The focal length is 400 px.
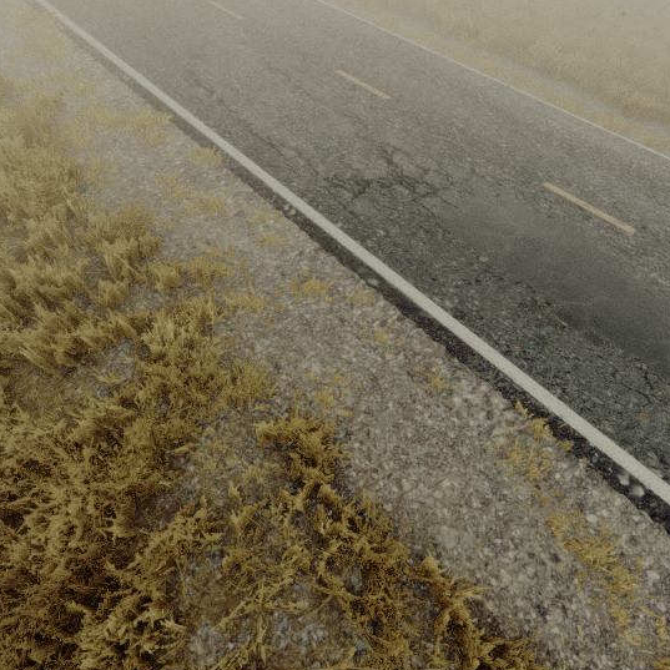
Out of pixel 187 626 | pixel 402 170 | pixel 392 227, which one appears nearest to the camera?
pixel 187 626

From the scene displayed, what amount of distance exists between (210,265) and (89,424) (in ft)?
7.32

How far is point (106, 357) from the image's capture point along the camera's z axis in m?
3.85

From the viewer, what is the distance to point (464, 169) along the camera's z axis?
6767 mm

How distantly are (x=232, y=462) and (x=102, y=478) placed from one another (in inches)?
39.5

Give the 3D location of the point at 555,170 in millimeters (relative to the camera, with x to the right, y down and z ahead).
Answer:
(3723, -2765, 7159)

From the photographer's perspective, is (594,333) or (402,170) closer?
(594,333)

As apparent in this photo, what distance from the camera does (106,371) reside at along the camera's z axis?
12.5 feet

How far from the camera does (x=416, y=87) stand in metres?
8.76

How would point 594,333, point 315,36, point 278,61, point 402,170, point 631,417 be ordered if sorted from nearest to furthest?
1. point 631,417
2. point 594,333
3. point 402,170
4. point 278,61
5. point 315,36

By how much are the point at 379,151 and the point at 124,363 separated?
5241 millimetres

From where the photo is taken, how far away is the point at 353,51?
31.9ft

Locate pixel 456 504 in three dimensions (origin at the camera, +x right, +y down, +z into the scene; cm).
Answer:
(105, 149, 345)

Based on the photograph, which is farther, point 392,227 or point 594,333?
point 392,227

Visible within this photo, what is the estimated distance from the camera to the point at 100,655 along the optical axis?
2268 millimetres

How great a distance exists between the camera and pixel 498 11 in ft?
44.5

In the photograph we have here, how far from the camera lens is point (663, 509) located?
3.59 m

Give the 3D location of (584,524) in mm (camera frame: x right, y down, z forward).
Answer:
(2092, 1607, 3392)

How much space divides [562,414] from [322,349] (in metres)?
2.48

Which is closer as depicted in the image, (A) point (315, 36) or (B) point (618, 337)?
(B) point (618, 337)

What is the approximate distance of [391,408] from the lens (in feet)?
13.1

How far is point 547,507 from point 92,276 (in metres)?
5.26

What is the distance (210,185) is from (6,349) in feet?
11.9
